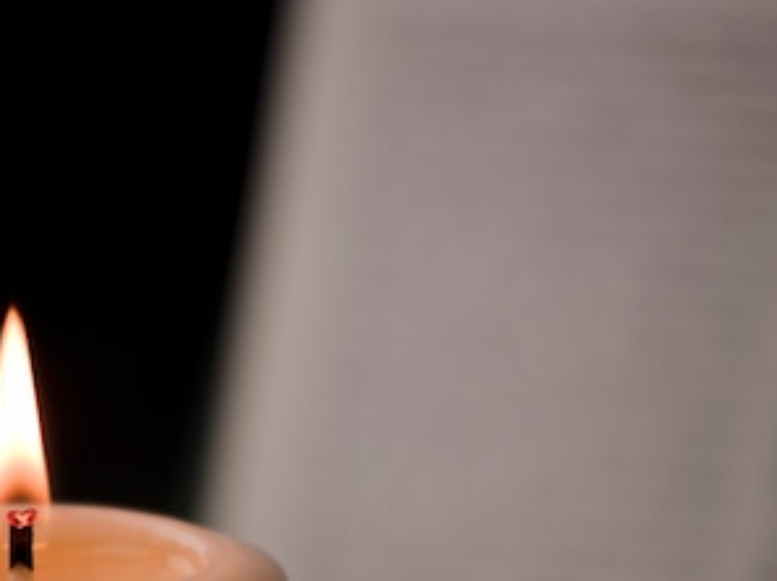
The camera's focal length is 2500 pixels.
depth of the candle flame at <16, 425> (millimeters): 358
